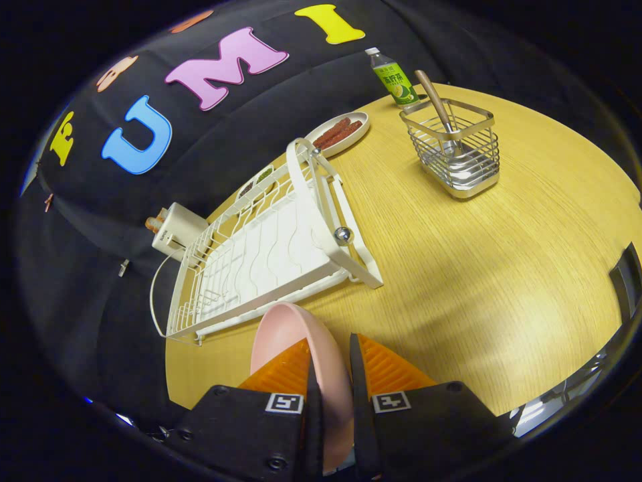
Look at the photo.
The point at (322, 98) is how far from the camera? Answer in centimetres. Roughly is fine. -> 57 cm.
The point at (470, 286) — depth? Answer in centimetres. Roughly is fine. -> 16 cm.
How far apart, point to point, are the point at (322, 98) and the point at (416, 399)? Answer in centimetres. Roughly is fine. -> 79 cm.
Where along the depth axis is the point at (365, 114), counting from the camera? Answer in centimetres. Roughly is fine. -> 42 cm.
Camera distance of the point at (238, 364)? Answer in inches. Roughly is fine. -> 11 in.
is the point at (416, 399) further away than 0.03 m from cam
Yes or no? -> Yes.
